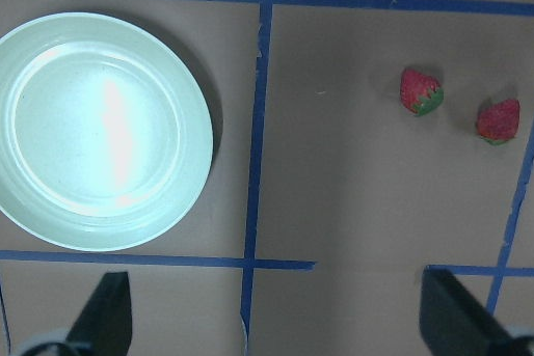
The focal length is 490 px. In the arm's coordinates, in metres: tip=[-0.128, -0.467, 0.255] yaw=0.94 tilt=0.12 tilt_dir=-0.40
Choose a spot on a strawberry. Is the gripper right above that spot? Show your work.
Strawberry: pixel (422, 93)
Going straight down, the gripper lands at: (251, 113)
Error right in the image ~ 0.132 m
Error up in the image ~ 0.018 m
Image right, in the arm's axes = (cos(yaw), sin(yaw)) = (cos(0.94), sin(0.94)) = (0.590, 0.808)
Image up, in the arm's axes = (-sin(yaw), cos(yaw)) = (-0.808, 0.590)
Move = error right * image right + error up * image up = 0.132 * (0.590, 0.808) + 0.018 * (-0.808, 0.590) = (0.063, 0.117) m
New position = tip + move = (-0.128, -0.467) + (0.063, 0.117) = (-0.065, -0.350) m
Length of the move = sqrt(0.063**2 + 0.117**2) = 0.133 m
Lined up (within 0.02 m)? 0.133 >= 0.02, so no
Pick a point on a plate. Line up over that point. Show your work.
Plate: pixel (89, 135)
Going straight down, the gripper lands at: (251, 113)
Error right in the image ~ -0.135 m
Error up in the image ~ -0.015 m
Image right, in the arm's axes = (cos(yaw), sin(yaw)) = (cos(0.94), sin(0.94)) = (0.590, 0.808)
Image up, in the arm's axes = (-sin(yaw), cos(yaw)) = (-0.808, 0.590)
Move = error right * image right + error up * image up = -0.135 * (0.590, 0.808) + (-0.015) * (-0.808, 0.590) = (-0.068, -0.118) m
New position = tip + move = (-0.128, -0.467) + (-0.068, -0.118) = (-0.196, -0.585) m
Length of the move = sqrt((-0.068)**2 + (-0.118)**2) = 0.136 m
Already lined up (within 0.02 m)? 0.136 >= 0.02, so no
